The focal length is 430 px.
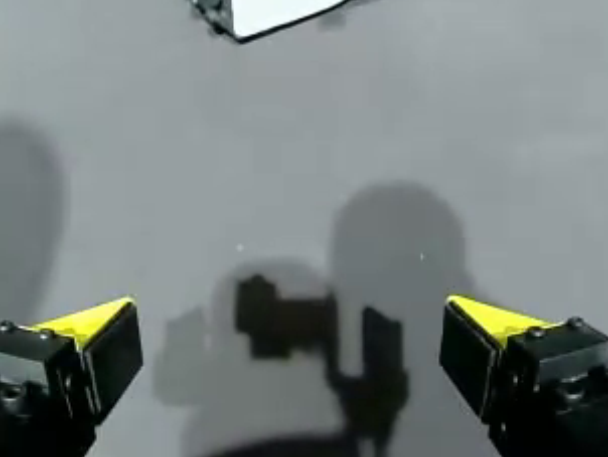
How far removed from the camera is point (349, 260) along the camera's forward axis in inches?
9.08

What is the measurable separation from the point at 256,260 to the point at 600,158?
0.23 meters

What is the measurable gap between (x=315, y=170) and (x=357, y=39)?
89mm

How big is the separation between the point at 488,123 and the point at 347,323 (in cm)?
14.2

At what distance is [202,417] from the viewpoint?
223mm

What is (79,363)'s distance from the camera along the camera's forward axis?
71mm

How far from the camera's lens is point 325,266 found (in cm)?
23.1

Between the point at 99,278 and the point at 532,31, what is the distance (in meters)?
0.33

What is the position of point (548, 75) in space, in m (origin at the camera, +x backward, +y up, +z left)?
(-0.237, 0.094, -0.164)

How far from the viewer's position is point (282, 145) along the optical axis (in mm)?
240

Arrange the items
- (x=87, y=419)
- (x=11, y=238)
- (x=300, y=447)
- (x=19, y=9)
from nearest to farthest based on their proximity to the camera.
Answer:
(x=87, y=419), (x=300, y=447), (x=11, y=238), (x=19, y=9)

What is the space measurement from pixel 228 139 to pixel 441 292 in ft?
0.49

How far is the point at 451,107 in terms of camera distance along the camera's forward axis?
238mm

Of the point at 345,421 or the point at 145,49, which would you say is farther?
the point at 145,49

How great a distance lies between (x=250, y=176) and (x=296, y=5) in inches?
4.28

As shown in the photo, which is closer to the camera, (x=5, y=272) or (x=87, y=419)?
(x=87, y=419)

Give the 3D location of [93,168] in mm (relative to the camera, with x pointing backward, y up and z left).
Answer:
(-244, 34, 132)

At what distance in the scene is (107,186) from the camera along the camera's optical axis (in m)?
0.24

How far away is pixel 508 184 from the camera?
0.23 metres

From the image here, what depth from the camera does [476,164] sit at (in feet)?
0.76

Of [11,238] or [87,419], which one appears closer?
[87,419]

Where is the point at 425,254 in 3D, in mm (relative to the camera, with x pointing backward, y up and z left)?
(-229, -16, -67)

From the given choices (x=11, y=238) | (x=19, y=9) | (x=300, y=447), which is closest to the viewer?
(x=300, y=447)
